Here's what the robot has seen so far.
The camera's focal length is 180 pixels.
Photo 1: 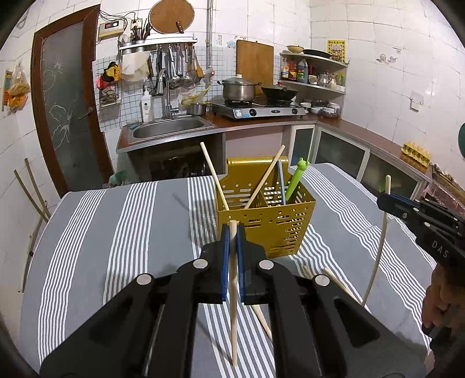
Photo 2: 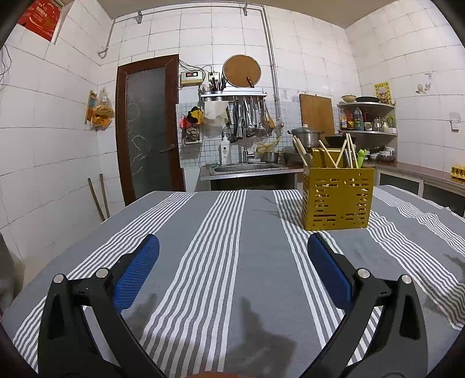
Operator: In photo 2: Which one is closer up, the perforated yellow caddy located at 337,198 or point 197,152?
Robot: the perforated yellow caddy located at 337,198
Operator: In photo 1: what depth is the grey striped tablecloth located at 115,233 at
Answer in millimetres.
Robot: 334 millimeters
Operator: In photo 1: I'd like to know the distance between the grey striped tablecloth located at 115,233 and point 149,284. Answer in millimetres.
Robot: 359 millimeters
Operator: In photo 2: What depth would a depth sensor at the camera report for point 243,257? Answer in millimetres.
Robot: 273 millimeters
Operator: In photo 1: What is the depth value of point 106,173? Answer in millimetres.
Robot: 1294 millimeters
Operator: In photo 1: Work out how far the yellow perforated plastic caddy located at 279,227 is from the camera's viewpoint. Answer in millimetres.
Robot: 267 millimeters
